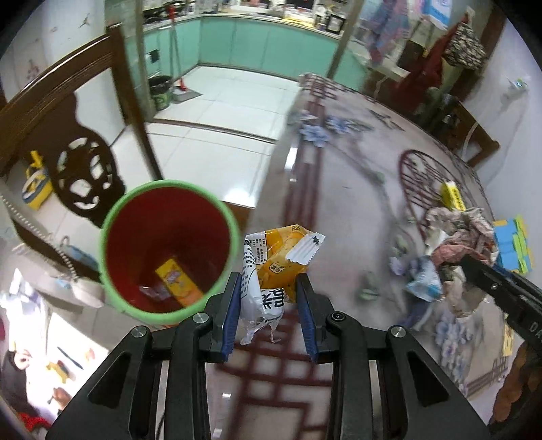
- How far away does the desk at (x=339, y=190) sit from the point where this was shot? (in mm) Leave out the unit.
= 303
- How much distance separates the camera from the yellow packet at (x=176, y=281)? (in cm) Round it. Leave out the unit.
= 45
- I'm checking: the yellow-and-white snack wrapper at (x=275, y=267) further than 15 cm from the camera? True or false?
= false
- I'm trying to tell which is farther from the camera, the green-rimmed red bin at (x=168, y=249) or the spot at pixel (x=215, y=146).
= spot at pixel (x=215, y=146)
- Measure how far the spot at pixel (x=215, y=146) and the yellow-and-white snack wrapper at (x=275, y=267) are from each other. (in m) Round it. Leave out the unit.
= 1.37
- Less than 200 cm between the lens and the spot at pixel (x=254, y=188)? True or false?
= true
